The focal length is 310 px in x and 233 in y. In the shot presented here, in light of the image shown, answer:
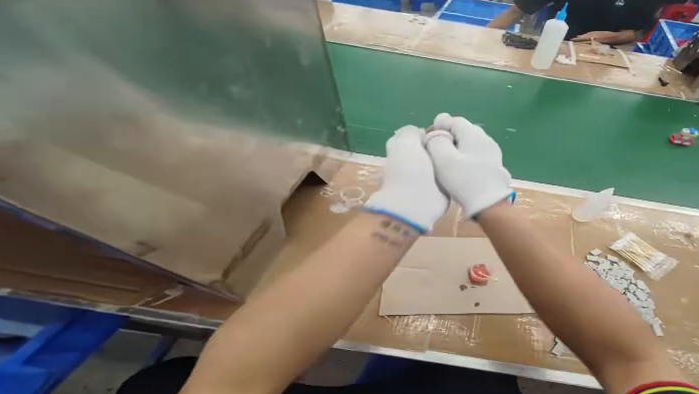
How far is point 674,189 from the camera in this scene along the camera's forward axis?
3.090 ft

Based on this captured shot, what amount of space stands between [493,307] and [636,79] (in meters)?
1.140

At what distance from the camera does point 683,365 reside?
0.906 ft

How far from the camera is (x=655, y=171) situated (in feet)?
2.962

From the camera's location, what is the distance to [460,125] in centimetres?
30.5

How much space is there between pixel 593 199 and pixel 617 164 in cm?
79.8

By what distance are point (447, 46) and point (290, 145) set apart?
0.872 metres

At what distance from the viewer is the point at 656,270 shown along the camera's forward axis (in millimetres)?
363

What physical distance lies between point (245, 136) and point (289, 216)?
0.219 metres

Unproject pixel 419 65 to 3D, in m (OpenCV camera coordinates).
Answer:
(0.228, -0.550, 1.024)

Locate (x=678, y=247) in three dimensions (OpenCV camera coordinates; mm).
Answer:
(557, 112, 390)

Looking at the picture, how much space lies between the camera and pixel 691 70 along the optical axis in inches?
33.10

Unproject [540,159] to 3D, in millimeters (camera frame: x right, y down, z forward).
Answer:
(711, -200, 1052)

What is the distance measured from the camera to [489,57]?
96.1cm

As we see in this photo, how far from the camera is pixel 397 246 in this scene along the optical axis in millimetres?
258

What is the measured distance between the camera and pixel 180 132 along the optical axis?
321mm

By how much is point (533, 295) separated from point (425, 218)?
0.138 meters

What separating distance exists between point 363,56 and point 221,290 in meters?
0.983
